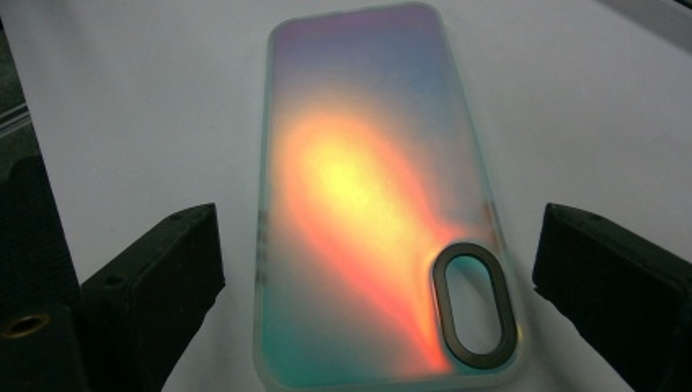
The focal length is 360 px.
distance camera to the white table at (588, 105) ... 13.5 cm
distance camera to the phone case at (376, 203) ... 12.3 cm
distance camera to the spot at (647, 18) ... 15.2 cm
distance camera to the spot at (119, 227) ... 12.8 cm
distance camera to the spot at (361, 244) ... 11.7 cm
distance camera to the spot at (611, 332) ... 6.9 cm
